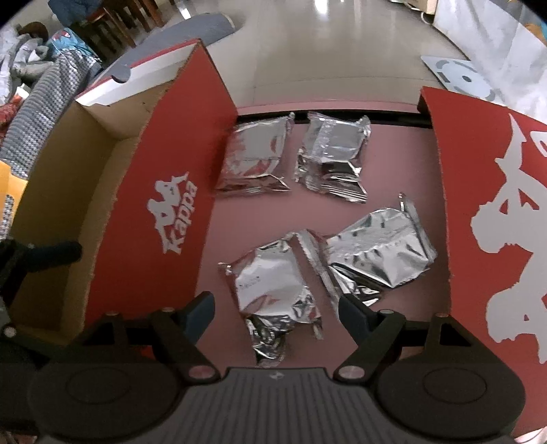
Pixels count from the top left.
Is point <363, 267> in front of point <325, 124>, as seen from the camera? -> Yes
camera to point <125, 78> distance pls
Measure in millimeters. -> 225 millimeters
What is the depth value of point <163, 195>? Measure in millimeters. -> 171 millimeters
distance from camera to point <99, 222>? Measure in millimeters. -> 287 millimeters
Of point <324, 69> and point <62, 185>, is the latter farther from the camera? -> No
